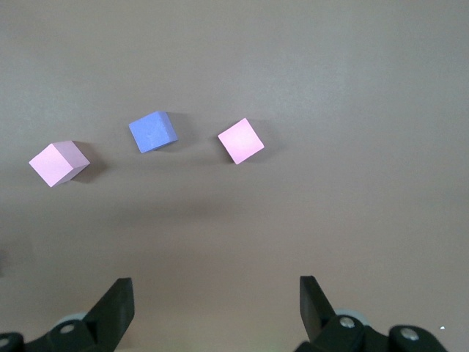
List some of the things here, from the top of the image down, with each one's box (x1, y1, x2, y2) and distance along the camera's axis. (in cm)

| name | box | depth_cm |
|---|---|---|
| blue cube | [129, 111, 178, 153] | 50.4 |
| pink cube | [218, 118, 265, 164] | 50.4 |
| pink cube | [29, 141, 90, 187] | 51.8 |

